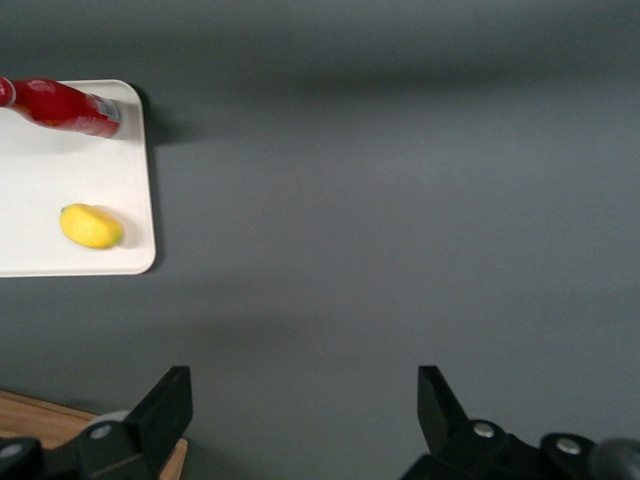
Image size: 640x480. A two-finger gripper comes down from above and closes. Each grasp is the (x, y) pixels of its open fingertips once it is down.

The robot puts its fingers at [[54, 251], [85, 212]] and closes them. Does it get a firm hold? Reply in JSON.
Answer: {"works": false, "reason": "finger_hits_object"}

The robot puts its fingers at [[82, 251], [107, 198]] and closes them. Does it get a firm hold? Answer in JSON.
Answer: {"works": true}

